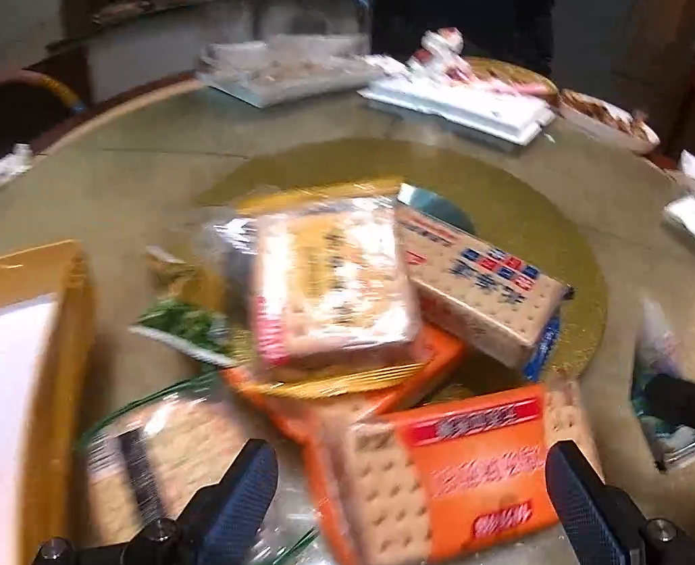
What's the spatial distance between the surface at 628,482 and the orange cracker pack seen at 457,478? (in cm) -> 13.3
Checking: how far is the surface at 263,88 from my camera right now? (in cm) -> 49.4
What's the length of the vector from the surface at 555,520 to the surface at 263,88? (in cm) -> 53.9
Which is the far one, the orange cracker pack seen at 457,478 or the surface at 205,184? -> surface at 205,184
Let me know the depth of the surface at 555,520. (in cm) -> 12.5
